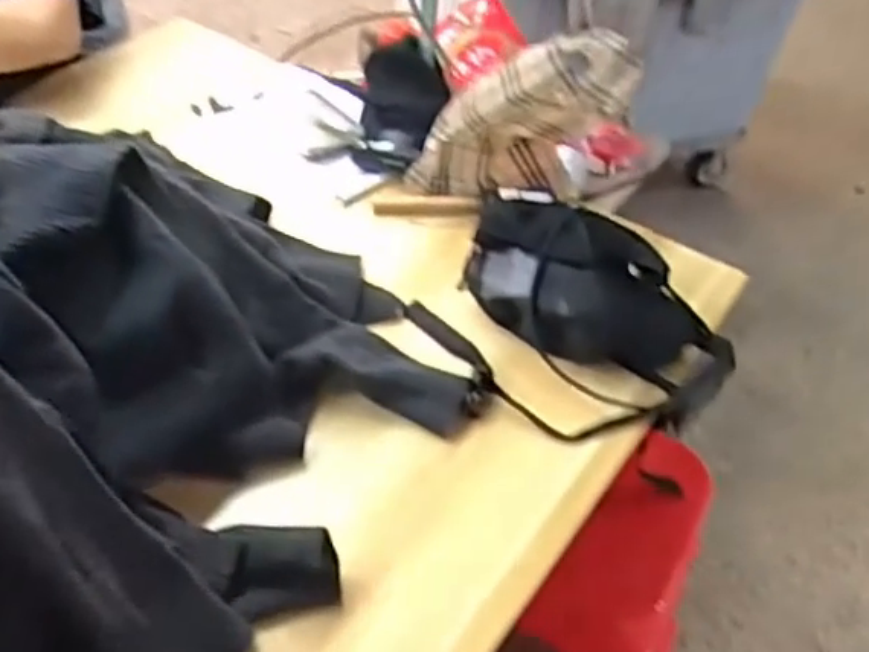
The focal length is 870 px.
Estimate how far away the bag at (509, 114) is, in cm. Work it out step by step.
Opposite edges: (405, 182), (627, 40)
Physical size ~ 33.0 cm
Apparent size = sqrt((627 - 405)**2 + (182 - 40)**2) = 264 px
Distance from the camera = focal length * physical size / apparent size = 870 * 33.0 / 264 = 108.8 cm
